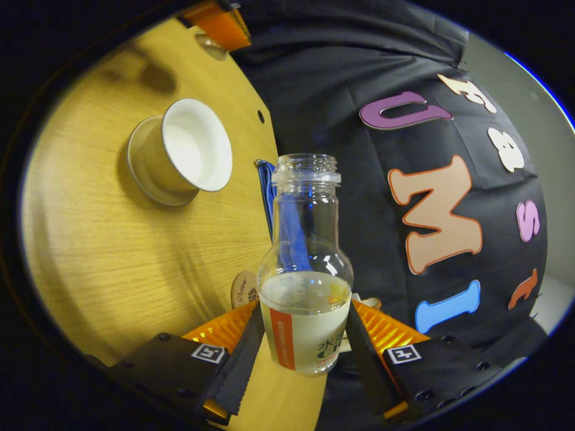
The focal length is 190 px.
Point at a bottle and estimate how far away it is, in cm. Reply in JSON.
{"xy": [306, 273], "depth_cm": 9.5}
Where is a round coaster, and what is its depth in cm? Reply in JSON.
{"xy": [245, 285], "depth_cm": 27.4}
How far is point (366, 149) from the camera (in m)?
0.566
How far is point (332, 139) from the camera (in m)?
0.595
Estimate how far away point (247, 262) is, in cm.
31.1
